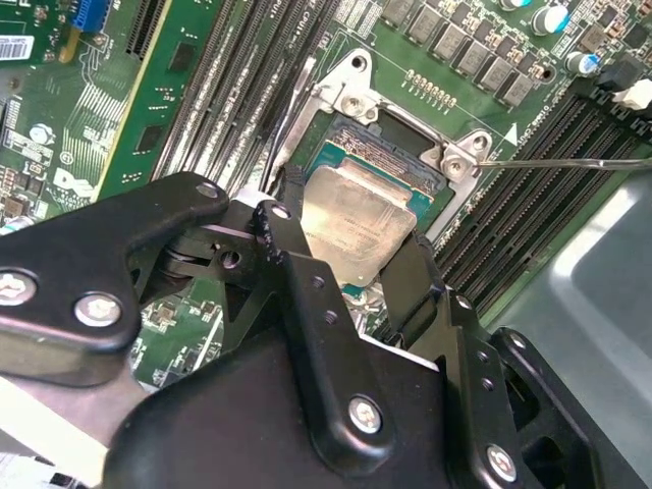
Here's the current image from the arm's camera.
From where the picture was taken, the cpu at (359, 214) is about 14.2 centimeters away.
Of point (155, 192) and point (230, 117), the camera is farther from point (230, 117).
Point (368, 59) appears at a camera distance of 14.3 centimeters.
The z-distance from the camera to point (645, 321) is 13.6 centimeters.
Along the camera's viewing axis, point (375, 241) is 14.9 centimeters out.
